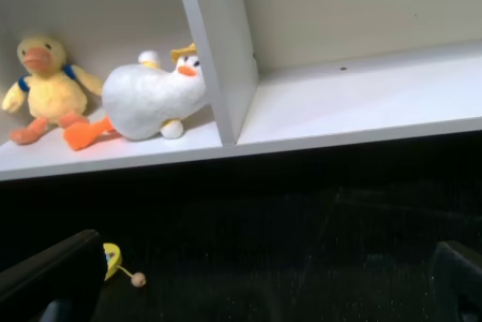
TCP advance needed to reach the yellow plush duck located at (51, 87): 32.1 centimeters
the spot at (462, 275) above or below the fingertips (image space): below
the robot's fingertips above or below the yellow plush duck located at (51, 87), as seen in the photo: below
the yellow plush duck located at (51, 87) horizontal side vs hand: left
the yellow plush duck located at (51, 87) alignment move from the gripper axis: 27.4 centimeters to the left, then 7.9 centimeters down
